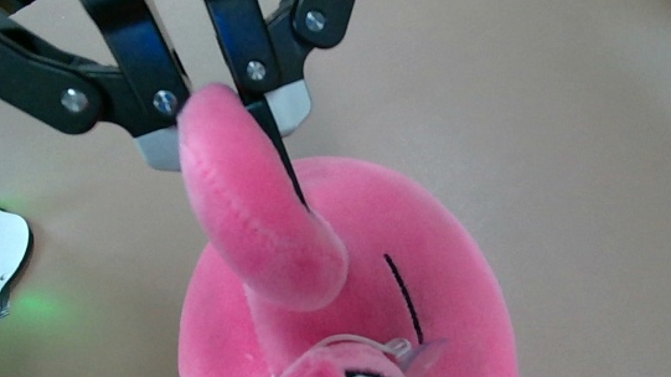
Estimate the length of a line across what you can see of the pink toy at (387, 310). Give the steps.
Actual span ~ 13.7 cm
Edge pixels: (184, 310), (505, 310)
Apparent span = 505 - 184 = 321 px
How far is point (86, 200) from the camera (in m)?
0.722
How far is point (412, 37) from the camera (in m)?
0.669
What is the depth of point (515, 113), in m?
0.571
